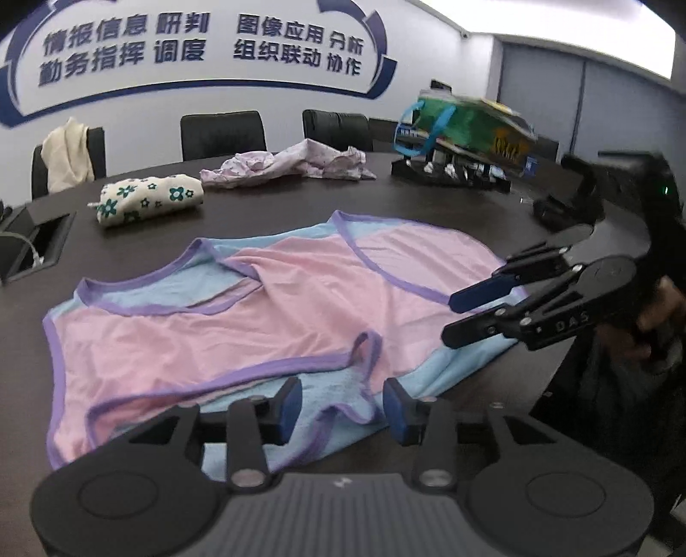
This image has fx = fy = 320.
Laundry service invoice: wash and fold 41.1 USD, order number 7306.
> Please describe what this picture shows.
A pink and light blue piece of fabric with purple trim lies on a dark table between two black grippers, with other cloths, chairs and a wall of Chinese writing behind it.
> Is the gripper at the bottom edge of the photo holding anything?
Its jaws are open with a raised fold of fabric between them, and it doesn't appear to be clamped on anything.
> Estimate the distance from the camera to the dark brown oval counter located at (429, 202). I need it in centimeters.
64.5cm
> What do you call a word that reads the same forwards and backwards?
It is called a palindrome.
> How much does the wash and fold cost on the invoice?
The wash and fold costs 41.1 USD.
